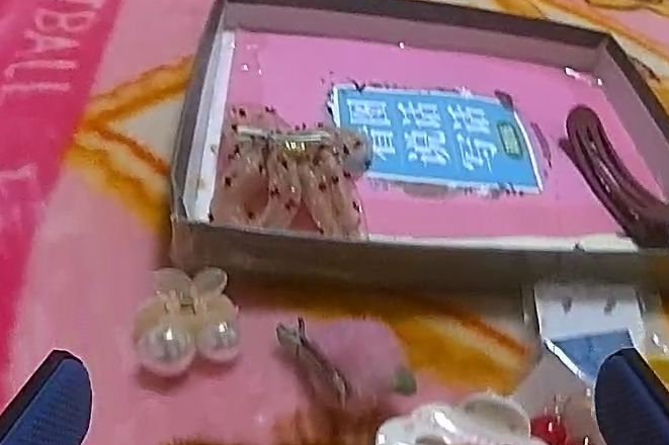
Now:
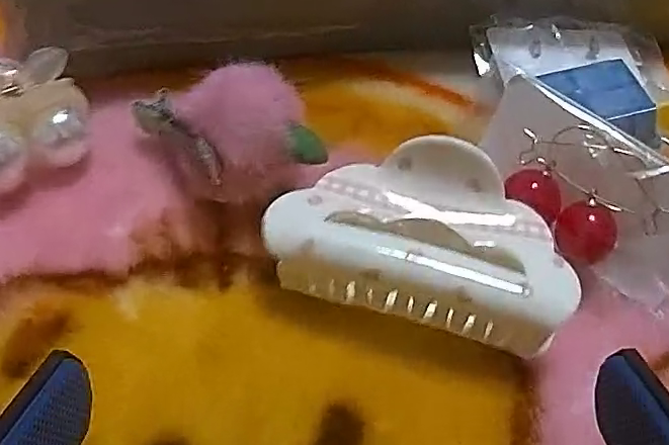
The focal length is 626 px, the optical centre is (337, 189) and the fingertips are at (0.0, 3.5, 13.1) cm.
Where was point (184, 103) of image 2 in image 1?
[324, 344]
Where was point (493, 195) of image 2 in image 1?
[522, 434]
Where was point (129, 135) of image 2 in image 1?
[269, 344]
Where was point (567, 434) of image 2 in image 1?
out of view
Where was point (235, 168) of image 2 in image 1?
[358, 396]
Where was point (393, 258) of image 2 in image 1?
out of view
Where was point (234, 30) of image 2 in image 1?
[348, 268]
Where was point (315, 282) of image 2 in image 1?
out of view
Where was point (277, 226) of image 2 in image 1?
[385, 443]
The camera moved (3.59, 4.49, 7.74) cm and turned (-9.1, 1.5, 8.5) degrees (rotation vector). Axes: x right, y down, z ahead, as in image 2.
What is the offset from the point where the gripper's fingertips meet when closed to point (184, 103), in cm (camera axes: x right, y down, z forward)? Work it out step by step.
In image 1: (324, 344)
Lens distortion: small
Without the rotation = (324, 344) rotated by (9.1, -1.5, -8.5) degrees = (323, 243)
Parallax in y = 243 − 103 = 140 px
Pixels from centre = 243 − 189 = 54 px
Depth = (focal length × move down − pixels from centre × move ahead) ÷ parallax = (626 × 4.49 − 54 × 7.74) ÷ 140 = (2810.74 − 417.96) ÷ 140 = 2392.78 ÷ 140 = 17.1 cm
Right of the camera = (x − centre x) × depth ÷ focal length = (184 − 337) × 17.1 ÷ 626 = -4.2 cm
Down from the camera = (y − centre y) × depth ÷ focal length = (103 − 189) × 17.1 ÷ 626 = -2.3 cm
From the fingertips = (right, down, depth) − fingertips = (-4.2, -2.3, 17.1) − (0.0, 3.5, 13.1) = (-4.2, -5.8, 4.0) cm
Would closing now pinch that exact spot? no
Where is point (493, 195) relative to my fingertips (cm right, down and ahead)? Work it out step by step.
In image 1: (522, 434)
Lens distortion: too large to triangulate
Estimated depth ≈ 15.2 cm
Right of the camera = (x − centre x) × depth ÷ focal length = (493 − 337) × 15.2 ÷ 626 = 3.8 cm
Down from the camera = (y − centre y) × depth ÷ focal length = (195 − 189) × 15.2 ÷ 626 = 0.1 cm
From the fingertips = (right, down, depth) − fingertips = (3.8, 0.1, 15.2) − (0.0, 3.5, 13.1) = (3.8, -3.4, 2.1) cm
Would closing now pinch that exact spot? no
